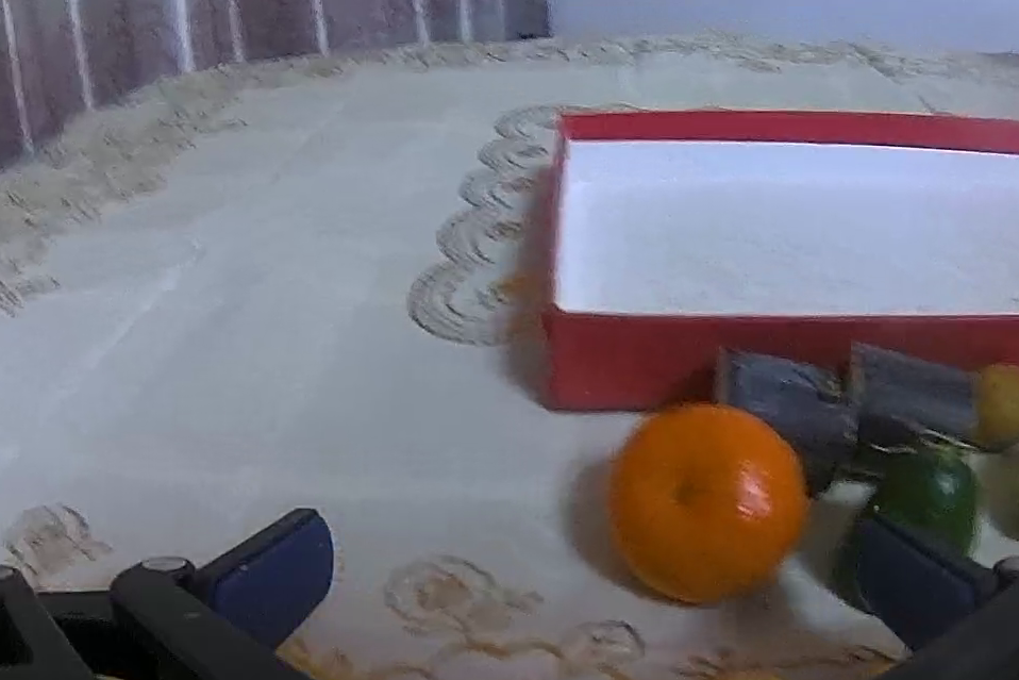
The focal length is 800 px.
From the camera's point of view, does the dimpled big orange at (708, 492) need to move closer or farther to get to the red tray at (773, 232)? farther
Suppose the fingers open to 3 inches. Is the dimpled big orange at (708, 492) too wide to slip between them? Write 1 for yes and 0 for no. 0
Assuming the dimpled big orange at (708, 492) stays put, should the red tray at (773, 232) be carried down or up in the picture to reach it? down
